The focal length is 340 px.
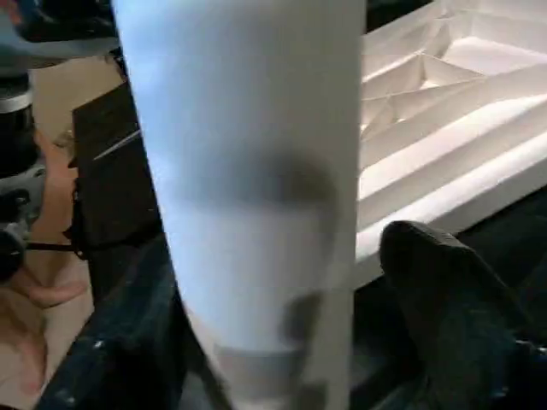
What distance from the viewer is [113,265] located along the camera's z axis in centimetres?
35.3

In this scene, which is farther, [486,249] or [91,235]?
[91,235]

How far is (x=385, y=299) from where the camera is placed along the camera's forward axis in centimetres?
24.0

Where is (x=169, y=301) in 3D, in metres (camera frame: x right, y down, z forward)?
(-0.021, 0.017, 0.067)

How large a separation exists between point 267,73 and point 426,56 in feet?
1.520

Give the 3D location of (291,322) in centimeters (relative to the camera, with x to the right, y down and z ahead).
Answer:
(0.3, 2.1, 6.7)

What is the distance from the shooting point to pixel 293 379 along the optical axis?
0.239ft

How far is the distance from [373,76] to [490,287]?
457mm

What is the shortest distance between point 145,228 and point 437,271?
34.9cm

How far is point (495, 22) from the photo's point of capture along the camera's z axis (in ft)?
1.484

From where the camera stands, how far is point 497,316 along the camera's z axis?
0.063 m

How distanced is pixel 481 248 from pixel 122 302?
257 mm

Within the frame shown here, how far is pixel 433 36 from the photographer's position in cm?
49.4

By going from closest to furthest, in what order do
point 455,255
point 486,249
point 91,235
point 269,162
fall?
point 269,162 → point 455,255 → point 486,249 → point 91,235

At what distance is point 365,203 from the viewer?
29.0cm

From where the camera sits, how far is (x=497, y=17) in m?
0.448

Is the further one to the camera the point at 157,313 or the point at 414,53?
the point at 414,53

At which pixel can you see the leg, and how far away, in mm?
(248, 196), 55 mm
